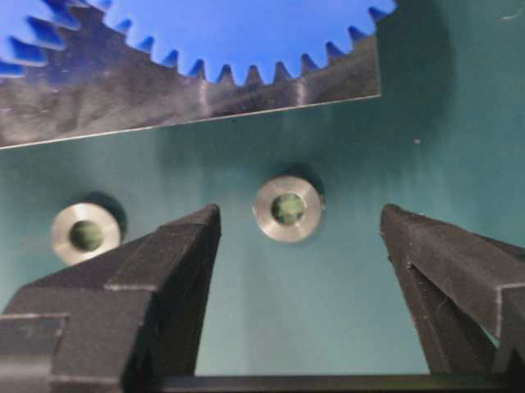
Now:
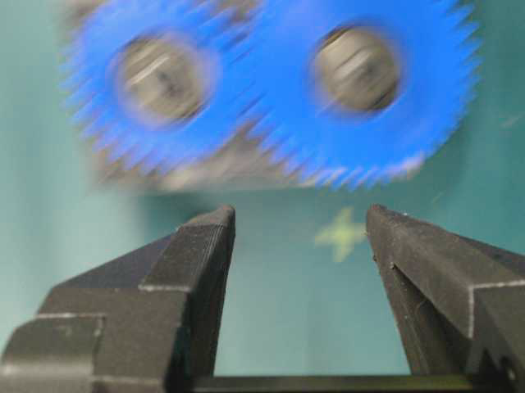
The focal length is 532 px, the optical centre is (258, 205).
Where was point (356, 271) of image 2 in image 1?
[315, 279]
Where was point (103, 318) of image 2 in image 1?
on the gripper
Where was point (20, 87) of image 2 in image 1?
out of view
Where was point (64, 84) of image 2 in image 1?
out of view
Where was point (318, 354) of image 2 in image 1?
out of view
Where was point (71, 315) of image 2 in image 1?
on the gripper
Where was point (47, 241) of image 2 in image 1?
out of view
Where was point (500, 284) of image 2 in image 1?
on the gripper
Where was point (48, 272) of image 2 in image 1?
out of view
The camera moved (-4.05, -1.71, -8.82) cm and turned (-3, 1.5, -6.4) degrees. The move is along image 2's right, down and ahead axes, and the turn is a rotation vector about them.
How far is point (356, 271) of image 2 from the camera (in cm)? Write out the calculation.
Same point in image 1: (315, 279)
Lens distortion: small
Corrected for the turn = (315, 279) rotated by (3, -1.5, 6.4) degrees = (294, 256)
Disparity in x = 294 - 356 = -62 px
Pixels from centre = 294 - 258 = 36 px
Depth = (focal length × move right - pixels from centre × move ahead) / disparity = (532 × (-4.05) - 36 × (-8.82)) / (-62) = (-2154.6 - (-317.52)) / (-62) = -1837.08 / (-62) = 29.6 cm
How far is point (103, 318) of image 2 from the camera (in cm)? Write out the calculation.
Same point in image 1: it moves with the camera, so can't triangulate
Depth by eye ≈ 8.2 cm
